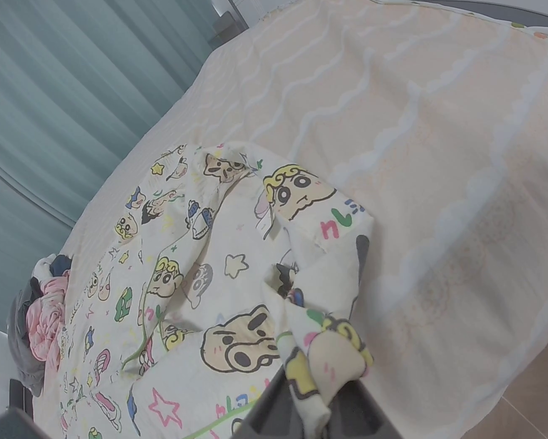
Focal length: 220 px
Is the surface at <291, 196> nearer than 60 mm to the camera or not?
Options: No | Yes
No
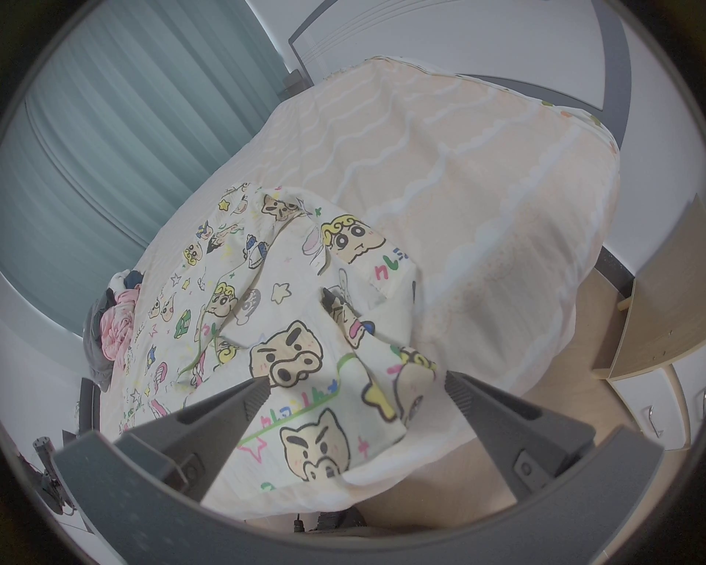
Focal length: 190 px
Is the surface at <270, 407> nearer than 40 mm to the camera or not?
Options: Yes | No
No
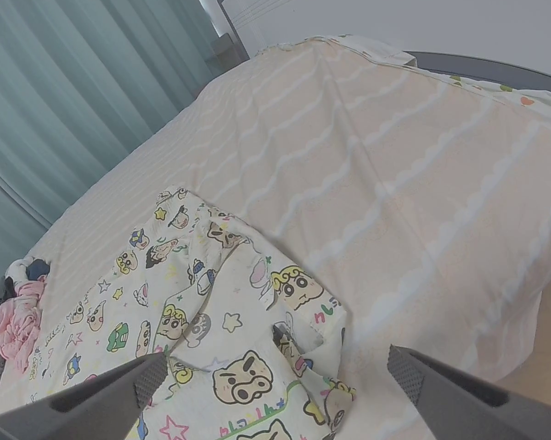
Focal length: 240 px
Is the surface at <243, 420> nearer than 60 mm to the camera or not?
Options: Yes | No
No
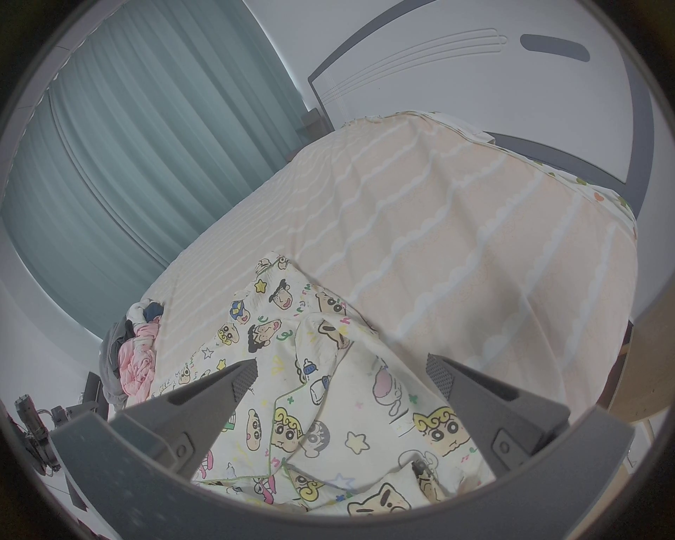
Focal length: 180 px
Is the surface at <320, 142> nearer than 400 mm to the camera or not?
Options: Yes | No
No
